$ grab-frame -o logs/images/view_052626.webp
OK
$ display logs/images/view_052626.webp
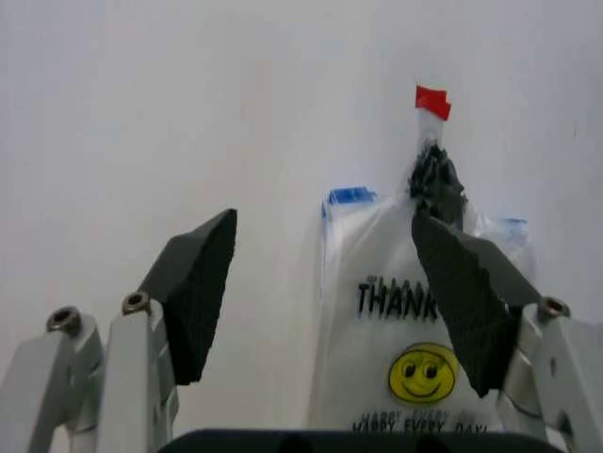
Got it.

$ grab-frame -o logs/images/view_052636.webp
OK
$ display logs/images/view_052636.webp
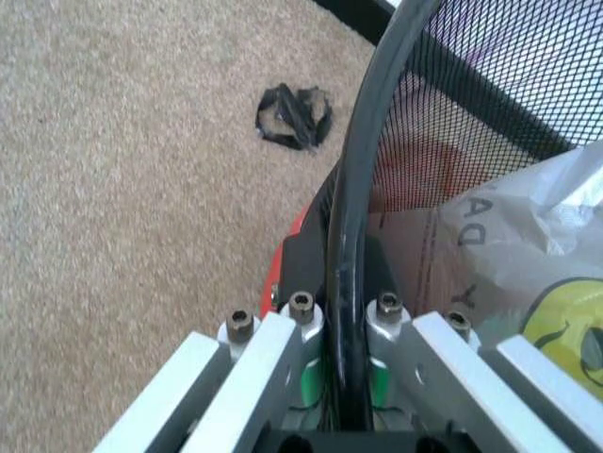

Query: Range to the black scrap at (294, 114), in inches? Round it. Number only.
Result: 15
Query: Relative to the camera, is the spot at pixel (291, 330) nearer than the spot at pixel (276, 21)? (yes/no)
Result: Yes.
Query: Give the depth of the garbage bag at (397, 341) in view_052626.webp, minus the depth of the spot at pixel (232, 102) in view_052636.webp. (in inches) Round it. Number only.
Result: 4
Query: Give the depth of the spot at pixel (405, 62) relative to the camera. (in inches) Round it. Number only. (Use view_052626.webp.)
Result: 18
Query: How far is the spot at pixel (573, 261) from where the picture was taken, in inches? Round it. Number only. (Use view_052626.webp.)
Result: 20
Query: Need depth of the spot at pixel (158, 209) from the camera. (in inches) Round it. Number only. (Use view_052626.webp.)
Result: 16
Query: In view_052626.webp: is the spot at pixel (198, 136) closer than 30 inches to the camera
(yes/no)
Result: Yes.
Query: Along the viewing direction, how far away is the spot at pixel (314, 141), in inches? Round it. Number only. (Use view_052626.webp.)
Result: 17
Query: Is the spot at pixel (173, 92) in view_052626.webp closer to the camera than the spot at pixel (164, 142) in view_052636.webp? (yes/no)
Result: No.
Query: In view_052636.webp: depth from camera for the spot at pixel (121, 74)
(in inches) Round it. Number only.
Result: 12
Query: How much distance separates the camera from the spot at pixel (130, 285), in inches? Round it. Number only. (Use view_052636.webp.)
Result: 11
